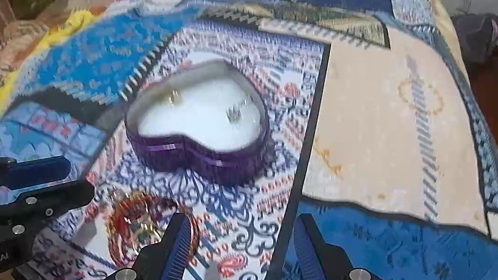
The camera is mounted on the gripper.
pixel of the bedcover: (378, 132)
